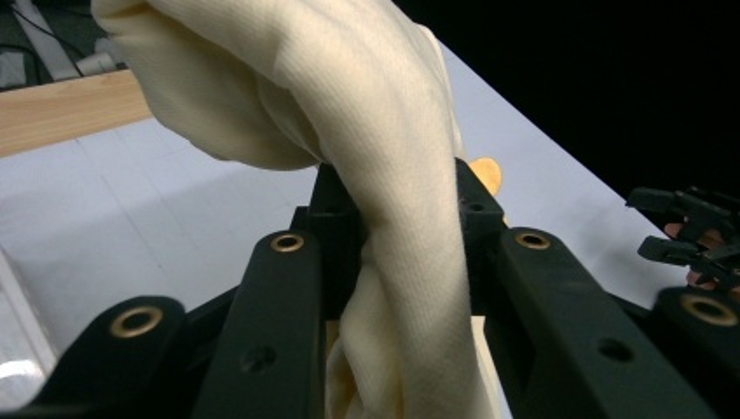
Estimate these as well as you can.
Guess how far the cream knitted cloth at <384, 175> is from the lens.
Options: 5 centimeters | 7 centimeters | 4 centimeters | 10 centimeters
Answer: 7 centimeters
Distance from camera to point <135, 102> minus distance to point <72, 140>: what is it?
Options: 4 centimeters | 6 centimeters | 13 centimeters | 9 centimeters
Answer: 6 centimeters
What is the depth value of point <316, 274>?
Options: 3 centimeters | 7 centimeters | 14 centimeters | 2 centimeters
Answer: 7 centimeters
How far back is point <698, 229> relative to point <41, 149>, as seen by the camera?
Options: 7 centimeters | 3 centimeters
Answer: 7 centimeters
